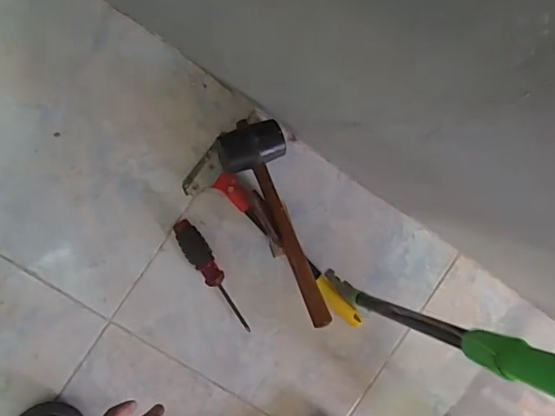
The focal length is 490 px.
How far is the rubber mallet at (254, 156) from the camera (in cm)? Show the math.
Opposite edges: (261, 121), (315, 327)
True span: about 29.7 cm
Span in the image = sqrt((315 - 261)^2 + (327 - 121)^2) = 213 px
Distance = focal length * true span / span in the image = 490 * 29.7 / 213 = 68.3 cm
